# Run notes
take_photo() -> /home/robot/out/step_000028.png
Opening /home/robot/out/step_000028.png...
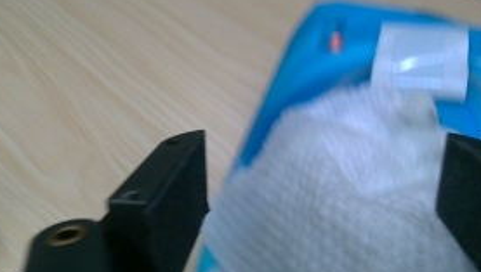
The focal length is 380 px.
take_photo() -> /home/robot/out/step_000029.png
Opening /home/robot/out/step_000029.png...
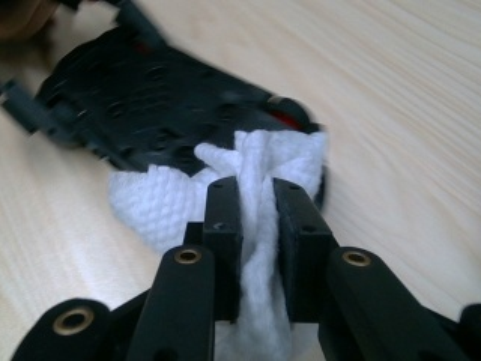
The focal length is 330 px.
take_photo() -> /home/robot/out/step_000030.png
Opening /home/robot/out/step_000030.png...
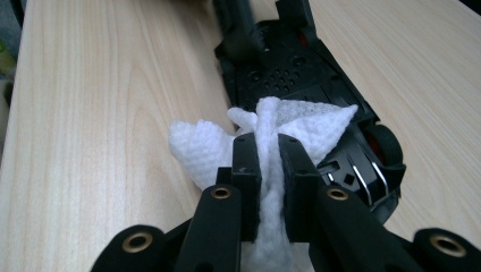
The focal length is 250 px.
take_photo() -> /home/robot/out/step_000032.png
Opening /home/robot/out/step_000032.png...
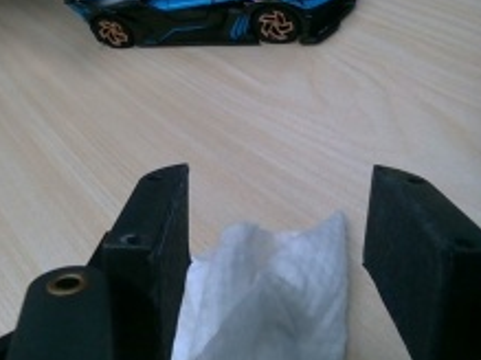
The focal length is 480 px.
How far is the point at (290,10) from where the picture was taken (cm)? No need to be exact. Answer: approximately 22 centimeters
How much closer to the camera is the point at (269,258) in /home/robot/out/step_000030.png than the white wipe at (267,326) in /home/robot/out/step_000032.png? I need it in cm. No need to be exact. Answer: 7 centimeters
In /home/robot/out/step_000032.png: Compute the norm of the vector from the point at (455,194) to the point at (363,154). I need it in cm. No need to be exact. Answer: approximately 4 centimeters
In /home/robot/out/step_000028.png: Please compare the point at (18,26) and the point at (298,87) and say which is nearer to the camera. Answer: the point at (298,87)
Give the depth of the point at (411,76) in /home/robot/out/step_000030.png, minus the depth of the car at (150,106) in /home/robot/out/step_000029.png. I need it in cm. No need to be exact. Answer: 10 centimeters
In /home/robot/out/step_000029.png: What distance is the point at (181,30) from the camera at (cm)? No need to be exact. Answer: approximately 23 centimeters
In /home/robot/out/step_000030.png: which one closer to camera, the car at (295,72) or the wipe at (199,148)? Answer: the wipe
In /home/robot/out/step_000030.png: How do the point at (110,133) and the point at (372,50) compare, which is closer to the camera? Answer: the point at (110,133)
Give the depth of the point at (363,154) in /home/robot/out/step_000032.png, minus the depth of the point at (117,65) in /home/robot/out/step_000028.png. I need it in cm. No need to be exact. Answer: -9 centimeters
